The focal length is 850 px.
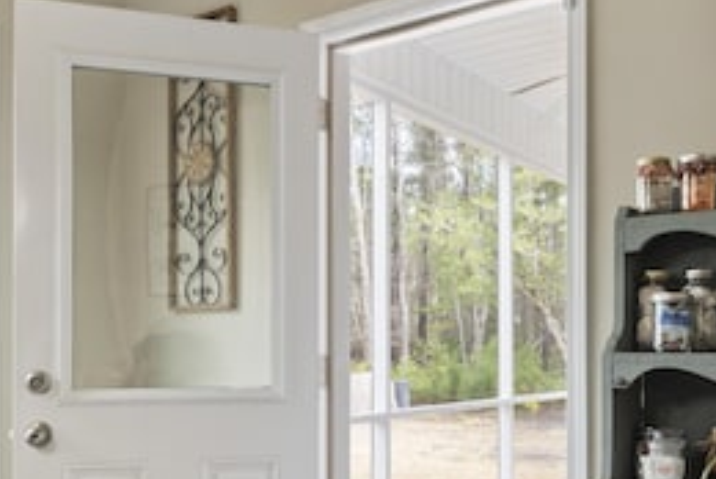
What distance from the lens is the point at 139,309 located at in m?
2.55

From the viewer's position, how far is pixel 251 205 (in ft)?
8.58

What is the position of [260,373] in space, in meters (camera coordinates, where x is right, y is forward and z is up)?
(-0.28, 2.50, -0.40)

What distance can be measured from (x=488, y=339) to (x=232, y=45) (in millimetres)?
2850

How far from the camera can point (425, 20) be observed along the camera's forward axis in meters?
2.49

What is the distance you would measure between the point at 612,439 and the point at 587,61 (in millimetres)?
947

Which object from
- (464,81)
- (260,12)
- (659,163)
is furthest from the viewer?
(464,81)

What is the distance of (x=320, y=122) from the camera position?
8.76ft

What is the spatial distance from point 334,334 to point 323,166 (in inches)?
20.3

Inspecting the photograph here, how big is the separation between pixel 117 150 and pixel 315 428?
0.99 m

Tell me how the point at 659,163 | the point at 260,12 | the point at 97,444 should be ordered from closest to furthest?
the point at 659,163
the point at 97,444
the point at 260,12

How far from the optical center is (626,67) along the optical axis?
6.73 ft

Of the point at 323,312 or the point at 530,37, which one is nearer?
the point at 323,312

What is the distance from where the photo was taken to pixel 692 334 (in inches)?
65.4

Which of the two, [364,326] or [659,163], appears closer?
[659,163]

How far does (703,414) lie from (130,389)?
156 centimetres

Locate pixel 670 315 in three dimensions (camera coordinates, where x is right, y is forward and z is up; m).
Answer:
(0.64, 1.67, -0.15)

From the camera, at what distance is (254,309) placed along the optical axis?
2.55 m

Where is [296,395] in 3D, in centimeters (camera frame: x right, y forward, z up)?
(-18, 248, -46)

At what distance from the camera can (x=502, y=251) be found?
519 cm

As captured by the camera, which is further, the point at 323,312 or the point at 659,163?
the point at 323,312

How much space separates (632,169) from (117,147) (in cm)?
146

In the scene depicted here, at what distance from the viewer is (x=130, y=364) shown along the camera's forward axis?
2.49 metres
